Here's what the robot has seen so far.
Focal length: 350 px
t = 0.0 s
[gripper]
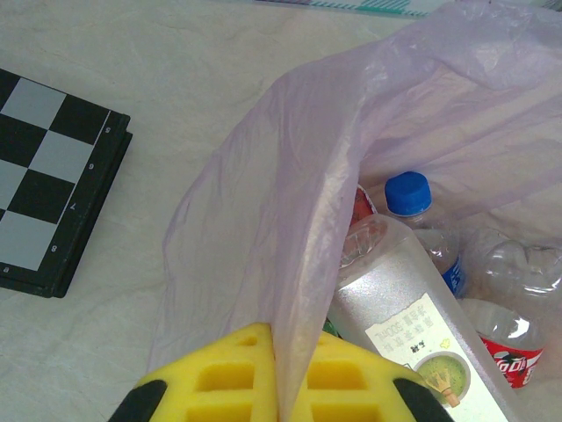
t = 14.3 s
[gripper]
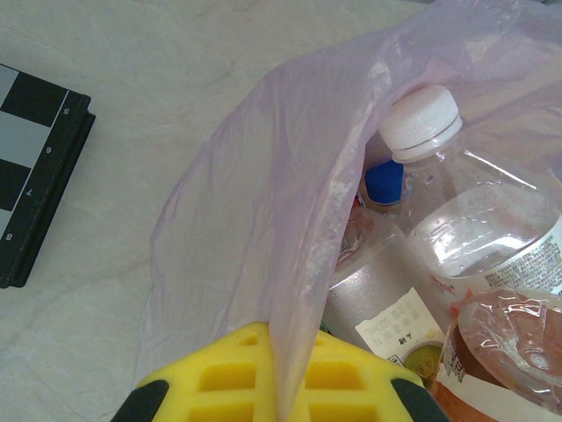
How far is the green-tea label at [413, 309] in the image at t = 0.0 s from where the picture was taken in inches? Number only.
6.1
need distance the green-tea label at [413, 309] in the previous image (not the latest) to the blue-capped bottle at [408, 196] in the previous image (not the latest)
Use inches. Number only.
4.0
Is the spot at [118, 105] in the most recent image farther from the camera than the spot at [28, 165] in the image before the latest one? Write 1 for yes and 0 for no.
1
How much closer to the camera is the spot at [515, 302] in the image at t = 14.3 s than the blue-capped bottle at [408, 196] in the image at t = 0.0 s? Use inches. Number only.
3.8
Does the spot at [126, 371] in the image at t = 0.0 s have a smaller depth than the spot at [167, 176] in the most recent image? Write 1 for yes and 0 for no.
1
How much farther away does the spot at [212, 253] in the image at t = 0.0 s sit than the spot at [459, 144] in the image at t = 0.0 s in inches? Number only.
6.4
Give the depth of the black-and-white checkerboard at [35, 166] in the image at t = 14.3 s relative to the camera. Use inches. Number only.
11.5
